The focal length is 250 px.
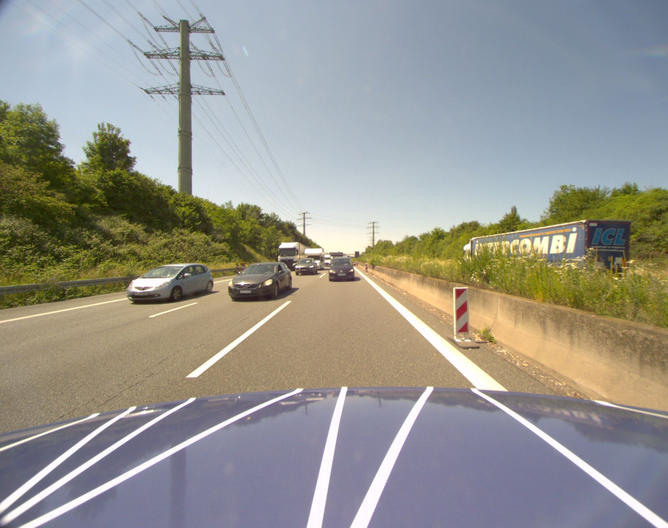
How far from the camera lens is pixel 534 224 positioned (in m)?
37.7

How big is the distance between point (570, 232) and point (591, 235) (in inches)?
57.9

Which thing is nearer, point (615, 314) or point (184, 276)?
point (615, 314)

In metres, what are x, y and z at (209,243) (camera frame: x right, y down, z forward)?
(-16.32, -2.68, 34.26)

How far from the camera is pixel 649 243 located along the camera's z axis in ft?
40.7

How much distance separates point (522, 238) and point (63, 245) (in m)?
32.8

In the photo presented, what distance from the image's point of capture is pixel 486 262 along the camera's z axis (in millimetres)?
6188

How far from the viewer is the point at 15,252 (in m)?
13.8

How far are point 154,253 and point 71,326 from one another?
19.0 meters

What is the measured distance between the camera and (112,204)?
26667 millimetres

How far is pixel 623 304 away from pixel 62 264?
2314 centimetres

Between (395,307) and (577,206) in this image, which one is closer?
(395,307)

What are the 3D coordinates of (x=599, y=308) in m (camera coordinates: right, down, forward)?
(3.42, 0.57, 3.11)

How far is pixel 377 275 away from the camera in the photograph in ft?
65.0

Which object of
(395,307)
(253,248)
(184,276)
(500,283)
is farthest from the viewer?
(253,248)

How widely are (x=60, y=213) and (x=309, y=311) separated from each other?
2069 cm

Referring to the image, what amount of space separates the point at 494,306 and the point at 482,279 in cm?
189

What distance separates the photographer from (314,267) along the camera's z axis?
983 inches

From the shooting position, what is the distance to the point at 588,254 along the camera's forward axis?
14395 millimetres

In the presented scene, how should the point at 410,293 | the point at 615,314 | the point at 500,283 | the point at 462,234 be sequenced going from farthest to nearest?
the point at 462,234 > the point at 410,293 > the point at 500,283 > the point at 615,314

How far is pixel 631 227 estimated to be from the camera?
40.7 feet

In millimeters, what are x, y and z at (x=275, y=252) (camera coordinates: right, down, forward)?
(-13770, -2853, 60415)

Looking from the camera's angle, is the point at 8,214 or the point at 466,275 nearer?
the point at 466,275
